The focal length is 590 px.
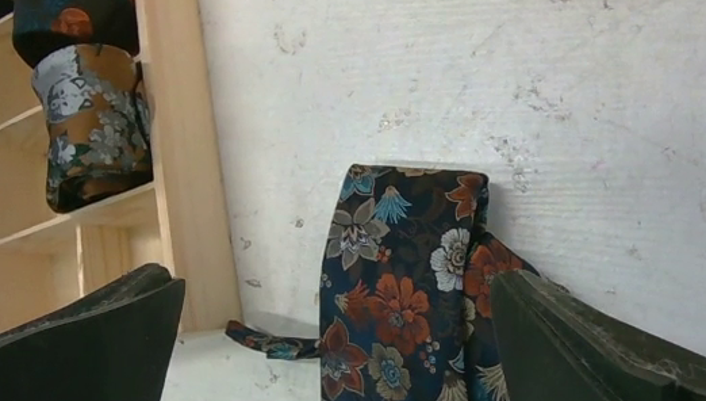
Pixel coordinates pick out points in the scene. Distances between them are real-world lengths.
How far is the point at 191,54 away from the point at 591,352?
0.325 m

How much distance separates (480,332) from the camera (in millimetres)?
235

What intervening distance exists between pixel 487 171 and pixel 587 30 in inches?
3.22

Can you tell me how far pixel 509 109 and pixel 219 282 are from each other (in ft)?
0.595

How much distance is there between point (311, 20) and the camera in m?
0.349

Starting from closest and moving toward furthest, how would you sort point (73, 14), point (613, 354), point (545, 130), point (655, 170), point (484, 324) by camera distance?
point (613, 354), point (484, 324), point (655, 170), point (545, 130), point (73, 14)

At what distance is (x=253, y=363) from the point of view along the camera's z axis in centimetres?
33.2

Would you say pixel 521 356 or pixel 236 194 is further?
pixel 236 194

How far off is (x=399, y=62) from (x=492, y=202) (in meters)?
0.093

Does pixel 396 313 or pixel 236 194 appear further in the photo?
pixel 236 194

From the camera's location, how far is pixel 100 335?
0.101 metres

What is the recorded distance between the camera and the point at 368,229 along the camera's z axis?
0.265m

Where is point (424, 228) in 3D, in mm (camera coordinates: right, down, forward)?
(30, 12, 252)

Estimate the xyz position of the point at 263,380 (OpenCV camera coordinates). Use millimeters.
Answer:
(-50, 101, 328)

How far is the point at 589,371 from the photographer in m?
0.092

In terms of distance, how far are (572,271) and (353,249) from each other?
3.97 inches

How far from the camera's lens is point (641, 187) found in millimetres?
262

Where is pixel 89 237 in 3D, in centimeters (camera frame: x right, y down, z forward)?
(-15.8, 2.3, 35.1)

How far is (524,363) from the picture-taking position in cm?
12.4

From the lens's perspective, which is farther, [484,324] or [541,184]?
[541,184]

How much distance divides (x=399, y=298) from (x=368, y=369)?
37mm

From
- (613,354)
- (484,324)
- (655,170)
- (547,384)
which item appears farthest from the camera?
(655,170)

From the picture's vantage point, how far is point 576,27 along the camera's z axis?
284 mm
